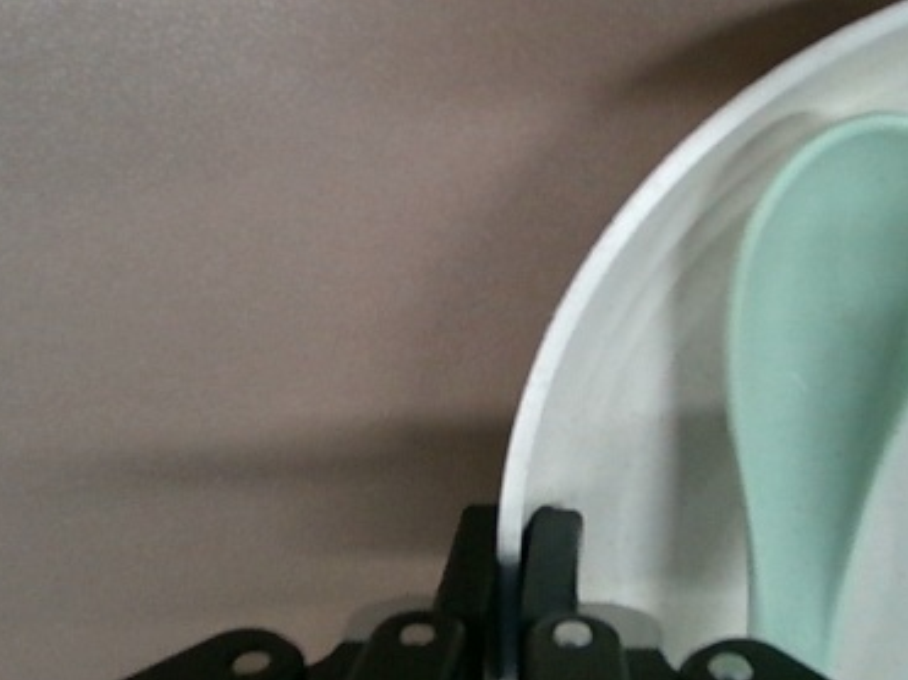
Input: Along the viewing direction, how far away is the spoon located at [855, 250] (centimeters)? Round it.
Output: 16
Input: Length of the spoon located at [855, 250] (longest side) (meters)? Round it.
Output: 0.08
